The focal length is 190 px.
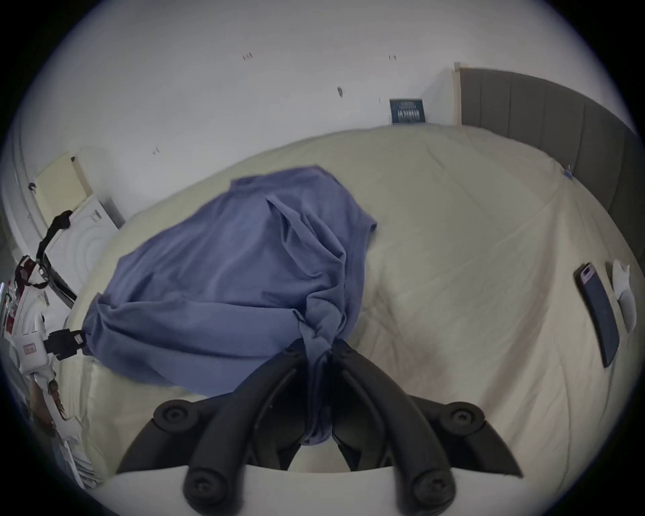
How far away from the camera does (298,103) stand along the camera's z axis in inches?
25.29

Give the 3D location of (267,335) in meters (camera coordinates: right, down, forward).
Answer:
(-0.045, 0.063, 0.144)

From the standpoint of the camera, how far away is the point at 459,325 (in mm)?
122

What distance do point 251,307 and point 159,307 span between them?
0.417ft

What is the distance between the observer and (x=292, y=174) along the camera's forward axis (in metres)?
0.306

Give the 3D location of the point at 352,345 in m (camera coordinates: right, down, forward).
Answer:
(0.023, 0.067, 0.135)

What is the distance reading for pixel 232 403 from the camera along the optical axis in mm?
50

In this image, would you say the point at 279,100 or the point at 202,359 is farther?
the point at 279,100

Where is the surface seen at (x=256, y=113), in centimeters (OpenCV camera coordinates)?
(-29.1, -63.8, 64.8)

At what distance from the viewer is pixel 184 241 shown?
0.852ft

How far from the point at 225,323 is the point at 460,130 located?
87.8 cm

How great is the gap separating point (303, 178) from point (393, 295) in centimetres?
22.9

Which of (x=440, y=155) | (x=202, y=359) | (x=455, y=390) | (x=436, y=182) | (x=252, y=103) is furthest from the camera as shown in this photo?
(x=252, y=103)

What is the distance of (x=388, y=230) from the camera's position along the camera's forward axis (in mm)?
208

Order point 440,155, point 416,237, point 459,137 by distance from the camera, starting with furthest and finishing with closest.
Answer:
point 459,137 > point 440,155 > point 416,237

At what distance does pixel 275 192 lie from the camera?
0.278 m

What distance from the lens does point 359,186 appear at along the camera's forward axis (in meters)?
0.290

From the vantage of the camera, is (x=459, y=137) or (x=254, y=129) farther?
(x=254, y=129)

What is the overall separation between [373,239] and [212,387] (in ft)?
0.727

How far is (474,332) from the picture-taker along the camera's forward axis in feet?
0.374

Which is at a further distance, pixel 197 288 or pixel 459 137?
pixel 459 137

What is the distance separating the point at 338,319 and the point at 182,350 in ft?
0.550

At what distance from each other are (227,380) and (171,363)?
0.251 ft
